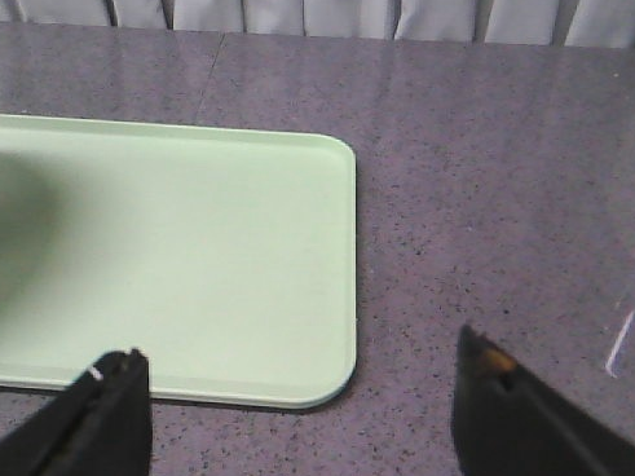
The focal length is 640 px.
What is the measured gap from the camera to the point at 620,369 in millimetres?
377

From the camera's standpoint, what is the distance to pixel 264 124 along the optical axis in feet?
1.865

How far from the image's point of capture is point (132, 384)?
104 millimetres

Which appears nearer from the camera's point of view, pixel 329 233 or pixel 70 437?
pixel 70 437

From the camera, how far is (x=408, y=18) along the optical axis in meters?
0.708

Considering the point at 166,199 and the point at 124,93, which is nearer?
the point at 166,199

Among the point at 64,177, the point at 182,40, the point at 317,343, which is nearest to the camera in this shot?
the point at 317,343

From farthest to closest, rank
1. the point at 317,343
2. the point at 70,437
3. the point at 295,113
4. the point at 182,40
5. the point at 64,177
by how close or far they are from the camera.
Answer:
the point at 182,40, the point at 295,113, the point at 64,177, the point at 317,343, the point at 70,437

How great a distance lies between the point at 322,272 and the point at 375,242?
2.02 inches

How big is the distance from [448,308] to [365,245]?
0.075 metres

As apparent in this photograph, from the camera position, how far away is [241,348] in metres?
0.370

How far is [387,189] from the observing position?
0.501 meters

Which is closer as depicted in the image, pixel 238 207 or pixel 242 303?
pixel 242 303

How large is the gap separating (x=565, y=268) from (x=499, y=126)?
18.6 cm

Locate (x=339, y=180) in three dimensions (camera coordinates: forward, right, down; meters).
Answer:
(0.502, 0.017, -0.045)

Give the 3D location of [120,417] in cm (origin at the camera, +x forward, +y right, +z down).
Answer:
(9.9, -3.0, 2.8)

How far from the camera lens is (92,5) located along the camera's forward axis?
709 mm

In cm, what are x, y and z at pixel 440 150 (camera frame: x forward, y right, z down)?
(54.7, 10.4, -7.5)

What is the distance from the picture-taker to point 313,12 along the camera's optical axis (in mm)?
712

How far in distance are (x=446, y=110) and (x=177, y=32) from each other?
322mm

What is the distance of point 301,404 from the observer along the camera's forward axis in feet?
1.107

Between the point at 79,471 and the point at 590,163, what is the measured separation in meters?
0.532

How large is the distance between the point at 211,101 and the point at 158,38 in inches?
6.40
